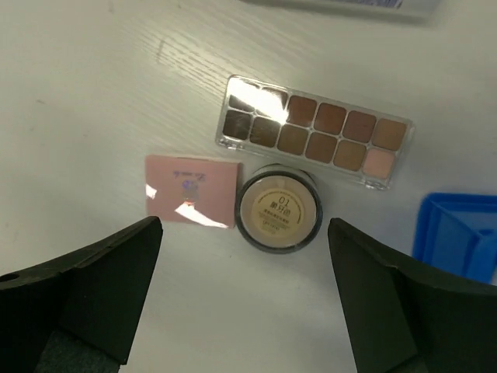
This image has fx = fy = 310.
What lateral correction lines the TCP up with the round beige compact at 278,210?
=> Right by 2.2cm
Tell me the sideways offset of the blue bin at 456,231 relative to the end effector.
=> Right by 12.2cm
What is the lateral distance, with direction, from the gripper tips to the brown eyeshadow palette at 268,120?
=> Right by 1.4cm
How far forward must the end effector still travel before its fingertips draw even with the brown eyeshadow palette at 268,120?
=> Approx. 9.6cm
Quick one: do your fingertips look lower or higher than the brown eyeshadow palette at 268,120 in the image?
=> Lower
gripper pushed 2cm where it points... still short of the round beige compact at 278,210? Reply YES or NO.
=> YES
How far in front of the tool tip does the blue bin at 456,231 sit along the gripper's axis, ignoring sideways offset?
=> Approx. 1.1cm
